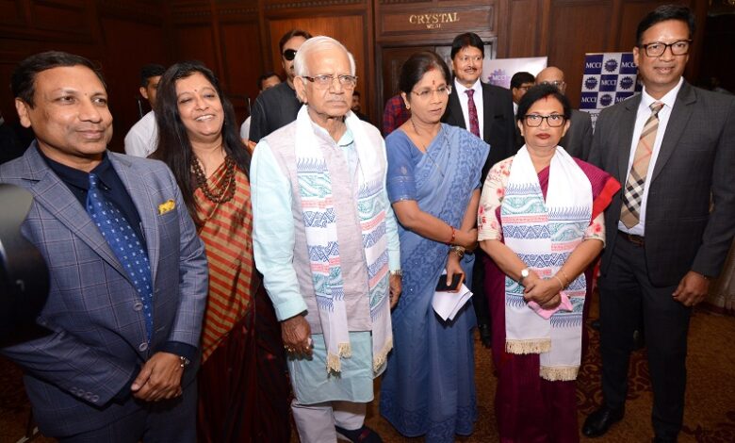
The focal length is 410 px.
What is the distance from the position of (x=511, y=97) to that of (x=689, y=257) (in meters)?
1.51

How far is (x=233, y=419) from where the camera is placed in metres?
1.65

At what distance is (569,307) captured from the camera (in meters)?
1.69

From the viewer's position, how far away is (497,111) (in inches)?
107

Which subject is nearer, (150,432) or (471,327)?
(150,432)

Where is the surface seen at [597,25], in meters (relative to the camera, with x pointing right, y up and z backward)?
(2.92, 2.48, -5.14)

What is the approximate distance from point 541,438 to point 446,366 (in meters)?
0.53

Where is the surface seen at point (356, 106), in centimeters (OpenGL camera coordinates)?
(-13, 134, -471)

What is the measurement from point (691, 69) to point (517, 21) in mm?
2164

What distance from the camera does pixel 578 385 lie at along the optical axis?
2.38 metres

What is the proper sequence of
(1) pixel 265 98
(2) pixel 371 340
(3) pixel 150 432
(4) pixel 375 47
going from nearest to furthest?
(3) pixel 150 432 < (2) pixel 371 340 < (1) pixel 265 98 < (4) pixel 375 47

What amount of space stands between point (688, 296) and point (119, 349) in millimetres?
2126

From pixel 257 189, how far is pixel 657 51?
167cm

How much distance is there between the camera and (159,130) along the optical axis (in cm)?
159

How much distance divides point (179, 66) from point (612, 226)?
1.94 meters

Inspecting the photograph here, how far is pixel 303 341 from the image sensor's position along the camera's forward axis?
1.51 meters

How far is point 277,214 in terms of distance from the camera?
1425mm

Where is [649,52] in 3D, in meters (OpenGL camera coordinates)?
(1.15, 0.69, -1.65)

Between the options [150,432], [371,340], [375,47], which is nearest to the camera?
[150,432]

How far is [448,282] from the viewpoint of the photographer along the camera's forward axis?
1805 millimetres

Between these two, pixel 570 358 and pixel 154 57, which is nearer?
pixel 570 358

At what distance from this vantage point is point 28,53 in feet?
13.9

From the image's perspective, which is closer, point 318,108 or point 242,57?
point 318,108
